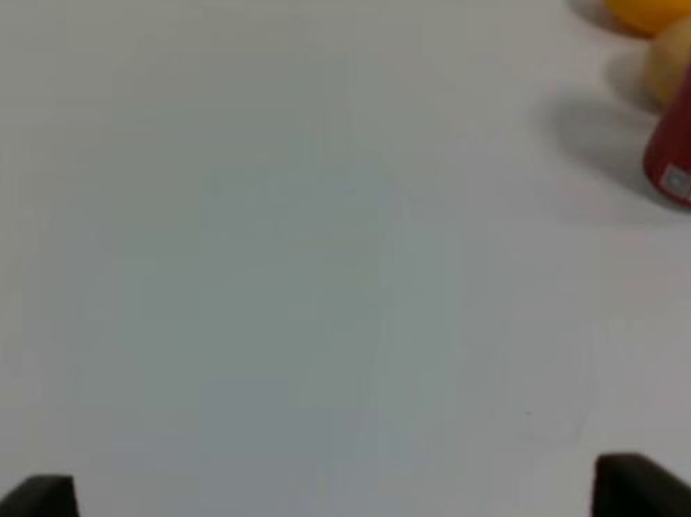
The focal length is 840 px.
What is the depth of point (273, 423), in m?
0.394
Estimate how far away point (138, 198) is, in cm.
49.0
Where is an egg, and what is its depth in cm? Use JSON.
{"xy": [675, 56], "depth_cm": 52.5}
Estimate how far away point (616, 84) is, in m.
0.570
